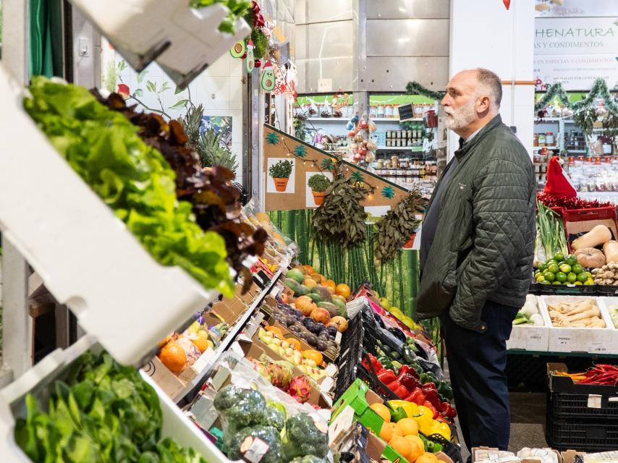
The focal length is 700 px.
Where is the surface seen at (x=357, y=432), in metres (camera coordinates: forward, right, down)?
(2.65, 0.18, 0.76)

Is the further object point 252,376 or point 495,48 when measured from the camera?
point 495,48

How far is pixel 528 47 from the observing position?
10.0m

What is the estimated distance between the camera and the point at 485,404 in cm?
386

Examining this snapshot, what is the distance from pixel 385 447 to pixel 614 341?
2.86 metres

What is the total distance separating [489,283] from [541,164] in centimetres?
798

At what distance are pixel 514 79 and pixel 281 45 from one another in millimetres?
5123

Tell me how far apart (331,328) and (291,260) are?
1.14 m

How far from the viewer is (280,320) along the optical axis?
4.18 metres

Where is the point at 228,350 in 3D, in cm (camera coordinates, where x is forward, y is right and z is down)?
(297, -34, 50)

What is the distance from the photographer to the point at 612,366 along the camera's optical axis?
15.6ft

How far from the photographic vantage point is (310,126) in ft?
40.3

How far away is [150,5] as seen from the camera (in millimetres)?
1142

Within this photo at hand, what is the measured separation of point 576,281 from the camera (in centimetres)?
582

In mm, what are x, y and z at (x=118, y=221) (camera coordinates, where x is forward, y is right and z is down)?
(1009, -274, -14)

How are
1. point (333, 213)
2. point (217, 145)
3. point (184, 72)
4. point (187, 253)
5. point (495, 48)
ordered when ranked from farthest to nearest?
point (495, 48)
point (333, 213)
point (217, 145)
point (184, 72)
point (187, 253)

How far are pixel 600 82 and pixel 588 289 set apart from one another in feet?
22.9

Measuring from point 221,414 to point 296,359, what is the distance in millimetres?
1397

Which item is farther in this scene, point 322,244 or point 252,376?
point 322,244

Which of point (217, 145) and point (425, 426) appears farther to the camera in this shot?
point (217, 145)

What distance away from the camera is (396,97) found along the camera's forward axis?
11812mm

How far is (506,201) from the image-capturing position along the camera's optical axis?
3.70 m

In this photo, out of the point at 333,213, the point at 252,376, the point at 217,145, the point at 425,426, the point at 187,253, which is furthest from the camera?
the point at 333,213
